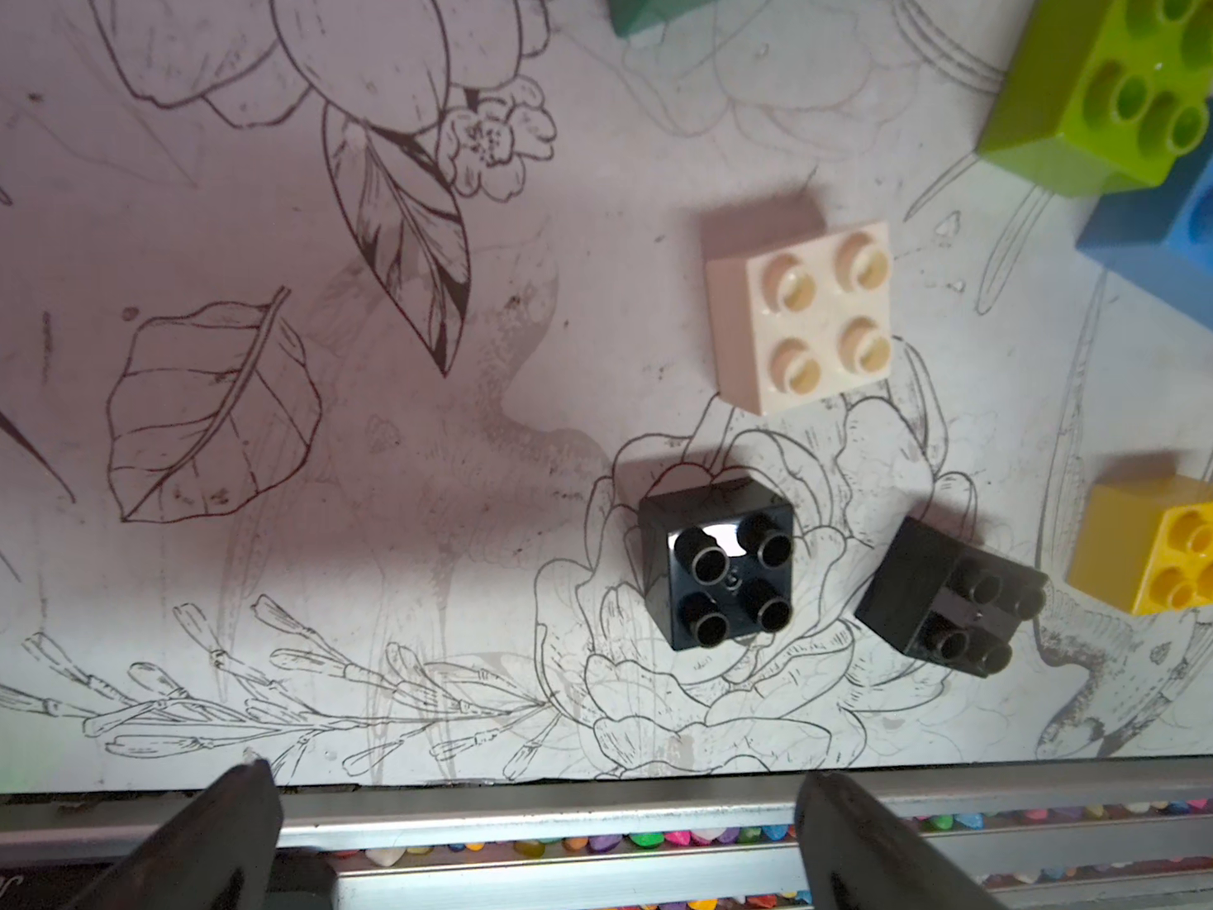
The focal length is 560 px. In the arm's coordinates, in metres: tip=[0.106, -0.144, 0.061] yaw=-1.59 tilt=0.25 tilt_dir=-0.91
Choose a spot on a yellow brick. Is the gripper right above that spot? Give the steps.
Yellow brick: pixel (1170, 531)
Going straight down, the gripper lands at: (503, 621)
Gap right in the picture ≈ 0.187 m
Gap up in the picture ≈ 0.017 m
Picture right, in the arm's axes = (cos(yaw), sin(yaw)) = (cos(-1.59), sin(-1.59)) = (-0.019, -1.000)
Picture up, in the arm's axes = (-sin(yaw), cos(yaw)) = (1.000, -0.019)
Move = gap right × picture right + gap up × picture up = 0.187 × (-0.019, -1.000) + 0.017 × (1.000, -0.019) = (0.013, -0.187) m
New position = tip + move = (0.106, -0.144) + (0.013, -0.187) = (0.119, -0.331) m
Distance to move = √(0.013² + (-0.187)²) = 0.187 m
Lined up (within 0.02 m)? 0.187 ≥ 0.02, so no
